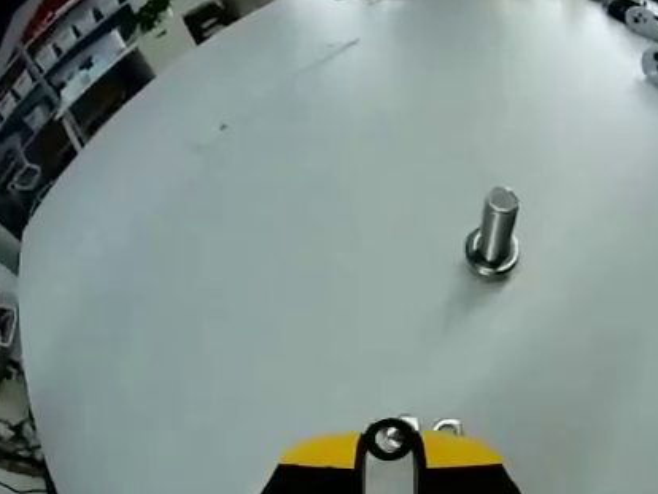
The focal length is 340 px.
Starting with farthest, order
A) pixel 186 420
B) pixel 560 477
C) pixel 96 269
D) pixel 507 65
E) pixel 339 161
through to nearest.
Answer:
pixel 96 269 → pixel 507 65 → pixel 339 161 → pixel 186 420 → pixel 560 477

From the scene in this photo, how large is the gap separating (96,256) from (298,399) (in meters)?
0.355

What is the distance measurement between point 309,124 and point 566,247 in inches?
10.92

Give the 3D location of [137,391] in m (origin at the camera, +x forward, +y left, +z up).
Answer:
(0.241, 0.174, -0.118)

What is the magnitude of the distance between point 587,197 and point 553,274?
0.082 metres

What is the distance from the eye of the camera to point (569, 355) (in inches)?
6.08

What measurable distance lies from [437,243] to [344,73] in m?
0.290

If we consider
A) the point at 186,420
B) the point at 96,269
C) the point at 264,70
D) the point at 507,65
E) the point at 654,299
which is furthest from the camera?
the point at 264,70

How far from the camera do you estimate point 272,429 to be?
0.191m

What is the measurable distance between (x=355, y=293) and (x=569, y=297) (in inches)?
5.67

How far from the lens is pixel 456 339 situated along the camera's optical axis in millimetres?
185

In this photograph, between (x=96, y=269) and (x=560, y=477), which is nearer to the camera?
(x=560, y=477)

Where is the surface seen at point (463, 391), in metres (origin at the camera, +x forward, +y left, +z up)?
(0.167, -0.075, -0.082)

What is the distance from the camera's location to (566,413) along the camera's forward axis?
13.8 cm

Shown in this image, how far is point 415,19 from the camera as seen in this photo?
467 millimetres

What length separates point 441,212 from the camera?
0.237 meters

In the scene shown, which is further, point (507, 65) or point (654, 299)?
point (507, 65)

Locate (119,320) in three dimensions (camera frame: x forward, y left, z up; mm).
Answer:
(293, 219, -66)

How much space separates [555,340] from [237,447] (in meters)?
0.217

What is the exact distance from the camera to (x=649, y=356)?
13.1cm

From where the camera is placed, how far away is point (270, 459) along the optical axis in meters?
0.180

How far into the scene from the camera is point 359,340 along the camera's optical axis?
0.671ft

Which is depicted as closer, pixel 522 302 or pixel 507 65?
pixel 522 302
